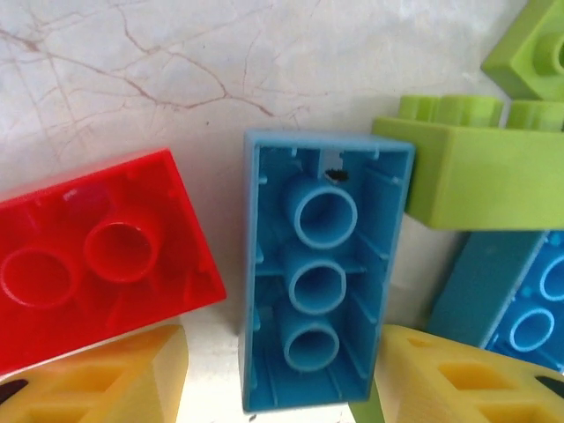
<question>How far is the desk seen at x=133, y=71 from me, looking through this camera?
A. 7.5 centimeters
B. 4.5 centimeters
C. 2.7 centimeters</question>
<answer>A</answer>
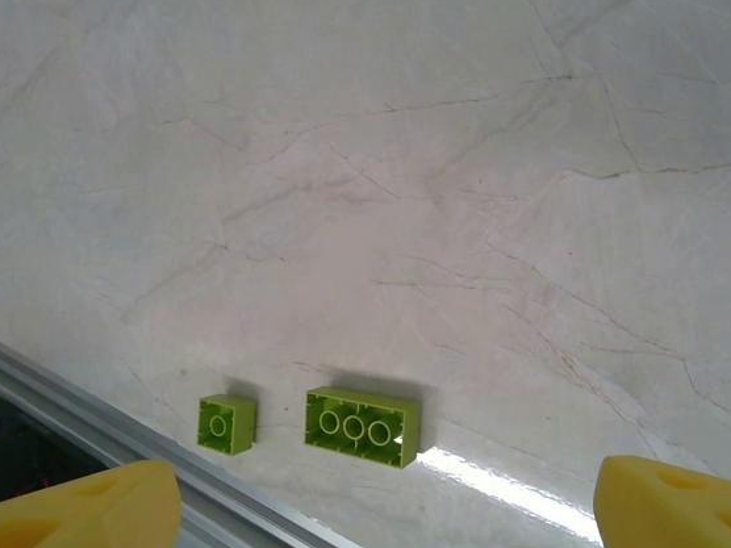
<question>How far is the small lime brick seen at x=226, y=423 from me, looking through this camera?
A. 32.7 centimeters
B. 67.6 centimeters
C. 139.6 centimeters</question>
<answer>A</answer>
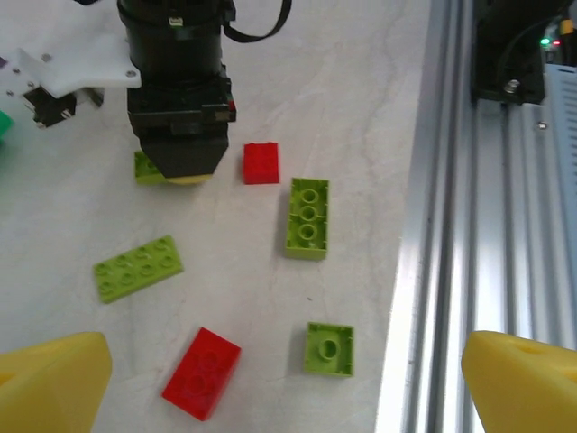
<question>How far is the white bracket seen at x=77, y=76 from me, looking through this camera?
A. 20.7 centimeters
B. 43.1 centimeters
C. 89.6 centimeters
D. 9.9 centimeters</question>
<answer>A</answer>
